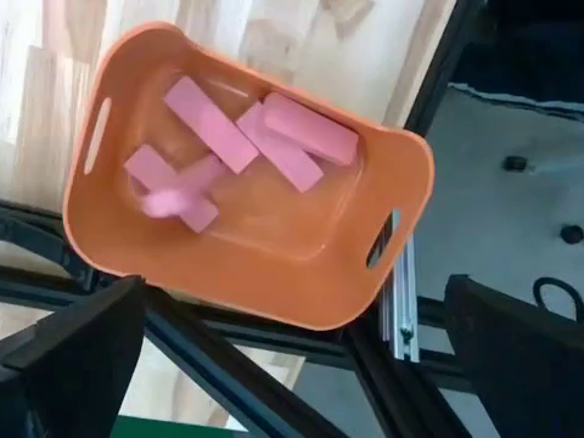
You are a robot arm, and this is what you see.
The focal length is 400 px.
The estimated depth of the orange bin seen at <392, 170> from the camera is 0.284 metres.
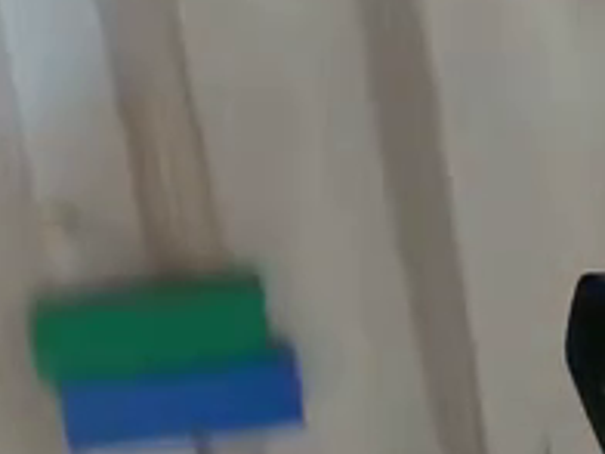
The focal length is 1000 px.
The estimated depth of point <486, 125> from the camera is 0.333 metres.
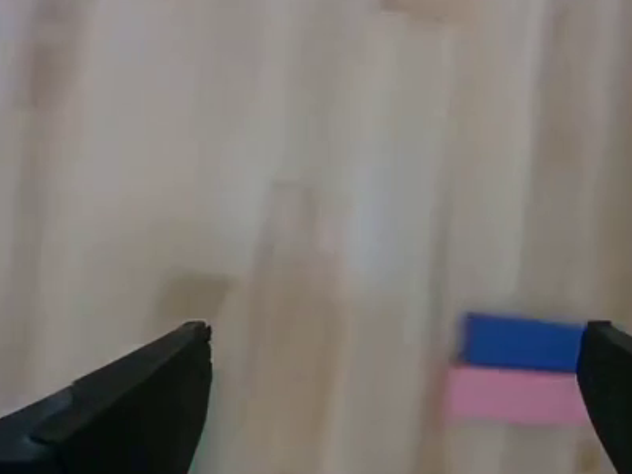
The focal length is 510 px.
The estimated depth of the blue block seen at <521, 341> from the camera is 0.245 metres.
